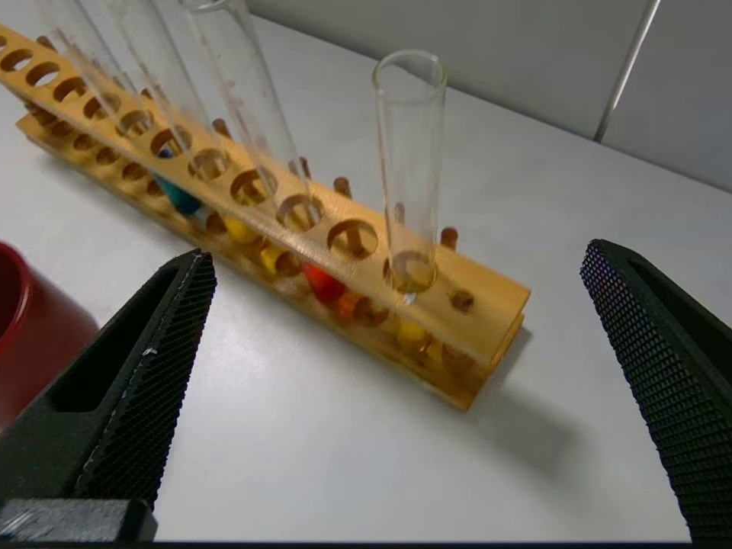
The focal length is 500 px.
Work out how far the surface at (x=498, y=382) is from the camera's viewpoint. Tell me briefly.
=> Somewhere near 0.270 m.
I wonder if the surface at (x=205, y=503) is further away from the camera than the surface at (x=486, y=327). (Y/N)
=> Y
Say how much deeper the surface at (x=632, y=506) sits than the surface at (x=160, y=65). Tell me briefly.
=> 0.044 m, approximately.
What is the depth value of the surface at (x=585, y=470)? Tell me briefly.
=> Approximately 0.244 m.
I'd like the distance from the camera to the surface at (x=394, y=296). Tell me briefly.
=> It's roughly 0.203 m from the lens.
